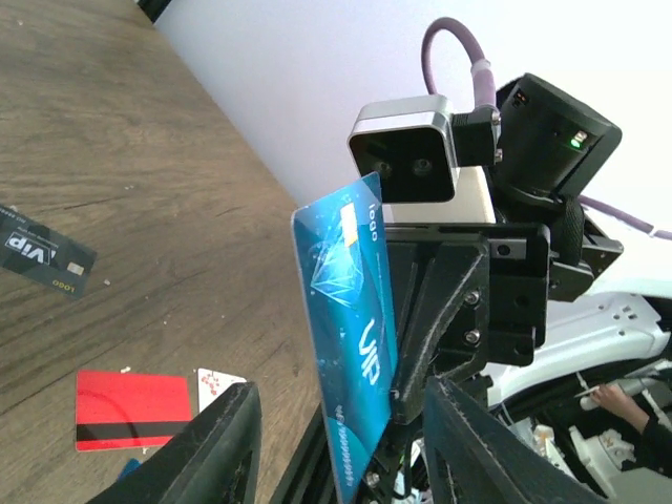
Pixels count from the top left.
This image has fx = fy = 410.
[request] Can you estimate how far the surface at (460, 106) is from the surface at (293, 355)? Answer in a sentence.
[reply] I get 19.0 inches.
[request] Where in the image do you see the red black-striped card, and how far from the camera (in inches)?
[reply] (131, 407), 11.5 inches
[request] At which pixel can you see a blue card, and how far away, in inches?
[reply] (352, 347), 4.5 inches
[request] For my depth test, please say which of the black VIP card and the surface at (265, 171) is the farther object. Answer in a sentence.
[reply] That would be the surface at (265, 171).
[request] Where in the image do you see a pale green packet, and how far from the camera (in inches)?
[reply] I can't find the pale green packet in this picture.
